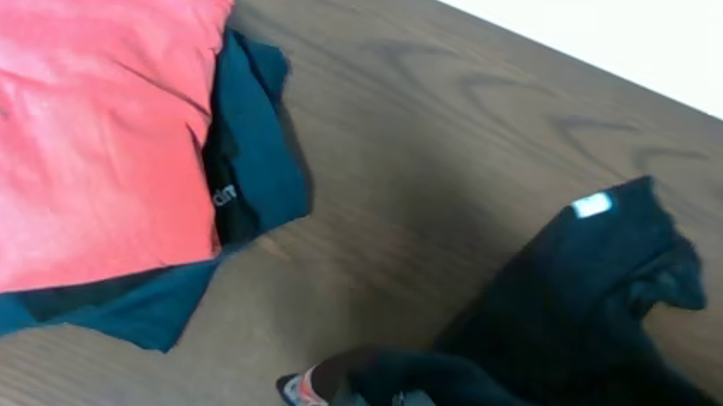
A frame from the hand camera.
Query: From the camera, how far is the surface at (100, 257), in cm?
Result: 33.2
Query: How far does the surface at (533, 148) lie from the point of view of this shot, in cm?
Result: 56.6
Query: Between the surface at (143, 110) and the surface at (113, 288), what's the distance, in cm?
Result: 12.9
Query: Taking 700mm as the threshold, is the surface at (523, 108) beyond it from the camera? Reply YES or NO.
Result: NO
